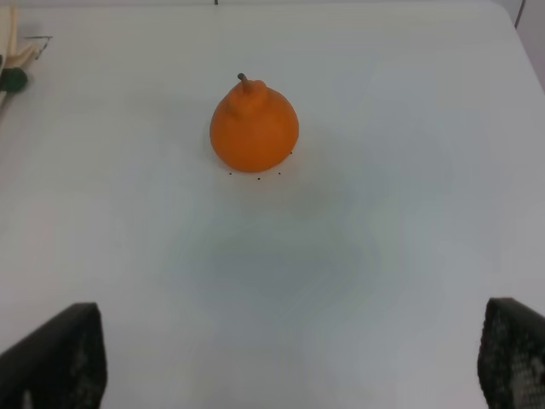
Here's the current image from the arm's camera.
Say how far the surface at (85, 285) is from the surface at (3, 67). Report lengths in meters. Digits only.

0.294

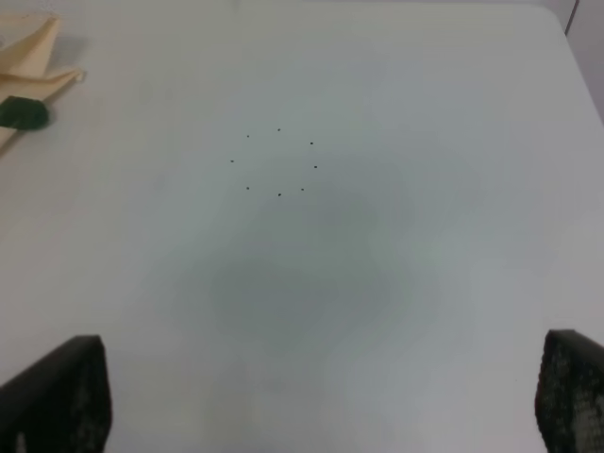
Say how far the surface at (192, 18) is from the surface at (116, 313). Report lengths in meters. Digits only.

0.389

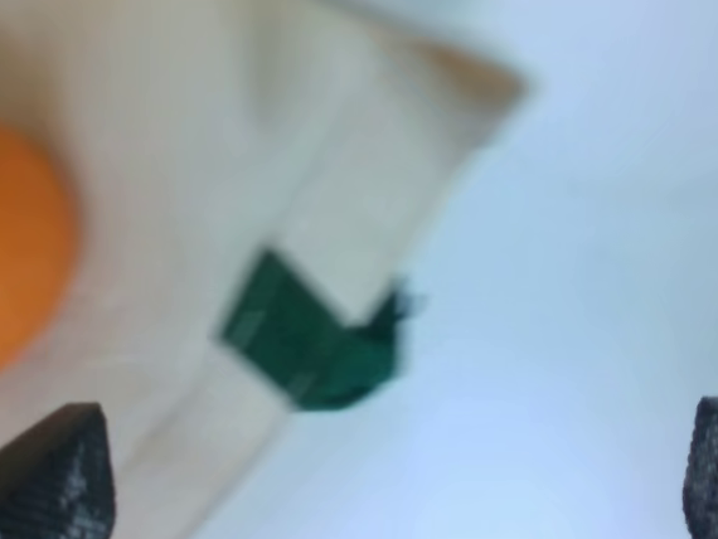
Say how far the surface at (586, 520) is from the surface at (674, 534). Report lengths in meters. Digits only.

0.028

